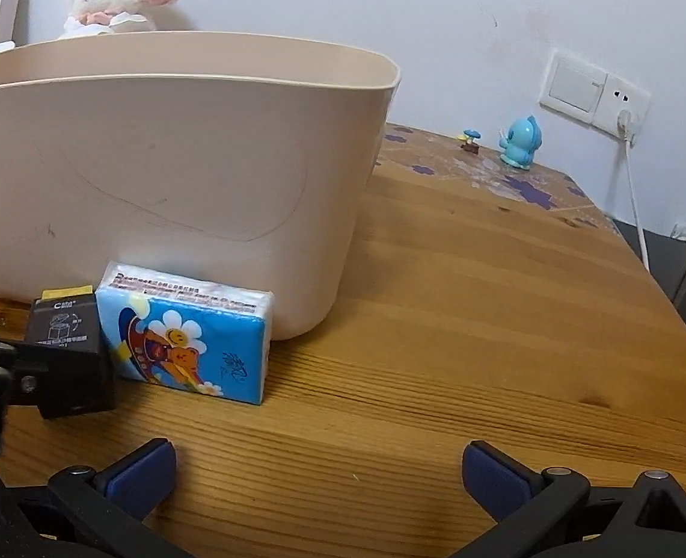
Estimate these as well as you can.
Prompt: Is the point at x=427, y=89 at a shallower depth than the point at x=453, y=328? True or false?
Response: false

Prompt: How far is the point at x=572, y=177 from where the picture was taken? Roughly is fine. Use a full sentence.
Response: Seen from the camera, the point at x=572, y=177 lies at a depth of 61 cm.

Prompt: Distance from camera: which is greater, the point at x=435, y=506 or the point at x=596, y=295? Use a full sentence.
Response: Measured from the camera, the farther of the point at x=435, y=506 and the point at x=596, y=295 is the point at x=596, y=295.

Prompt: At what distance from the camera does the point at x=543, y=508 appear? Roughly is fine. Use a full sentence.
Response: In camera coordinates, the point at x=543, y=508 has a depth of 7 cm.

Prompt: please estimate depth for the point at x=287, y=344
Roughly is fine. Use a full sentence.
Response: The point at x=287, y=344 is at a depth of 21 cm.

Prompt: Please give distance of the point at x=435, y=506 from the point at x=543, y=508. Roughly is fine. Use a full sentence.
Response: The vector from the point at x=435, y=506 to the point at x=543, y=508 has a length of 9 cm.

